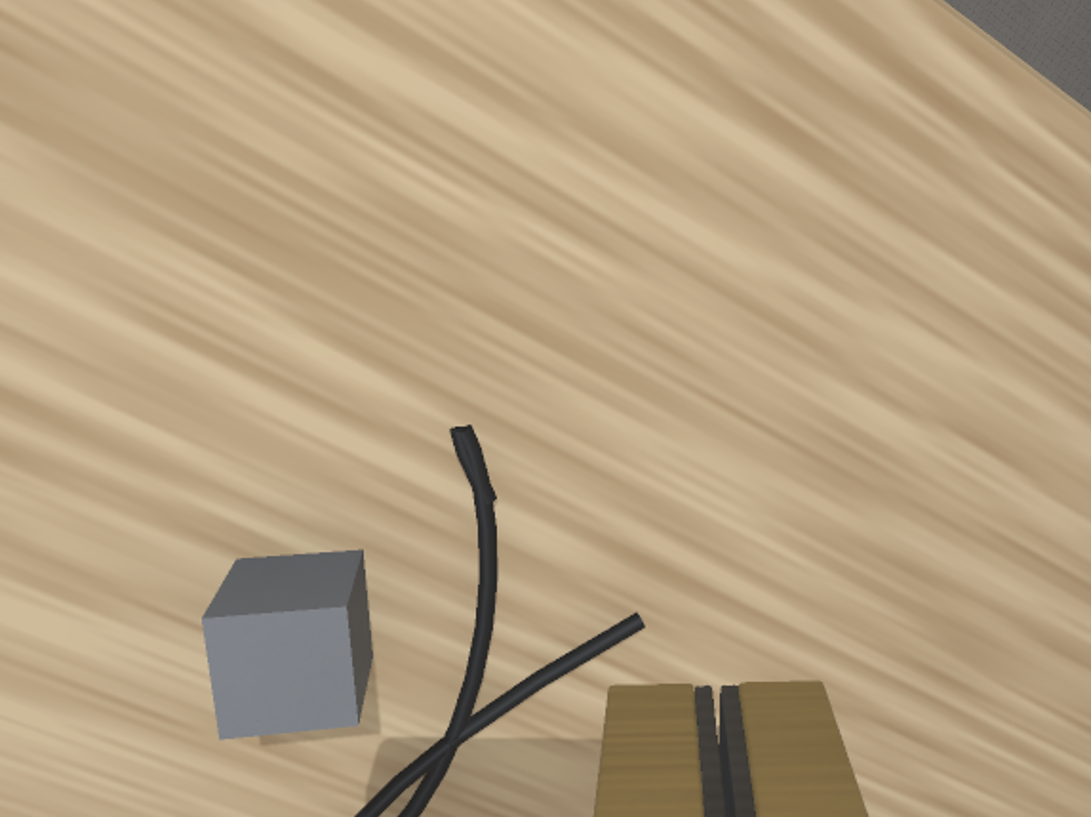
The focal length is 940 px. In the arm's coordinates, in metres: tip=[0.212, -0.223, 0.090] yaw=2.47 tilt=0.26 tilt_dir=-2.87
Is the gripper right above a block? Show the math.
Block: pixel (290, 644)
Where the gripper would land: (595, 436)
Offset right in the picture ≈ -0.062 m
Offset up in the picture ≈ -0.029 m
Picture right, in the arm's axes = (cos(yaw), sin(yaw)) = (cos(2.47), sin(2.47)) = (-0.783, 0.622)
Picture up, in the arm's axes = (-sin(yaw), cos(yaw)) = (-0.622, -0.783)
Move = offset right · picture right + offset up · picture up = -0.062 · (-0.783, 0.622) + (-0.029) · (-0.622, -0.783) = (0.067, -0.016) m
Goal = tip + move = (0.212, -0.223) + (0.067, -0.016) = (0.279, -0.239) m
Length of the move = √(0.067² + (-0.016)²) = 0.069 m
Lined up (within 0.02 m)? 0.069 ≥ 0.02, so no
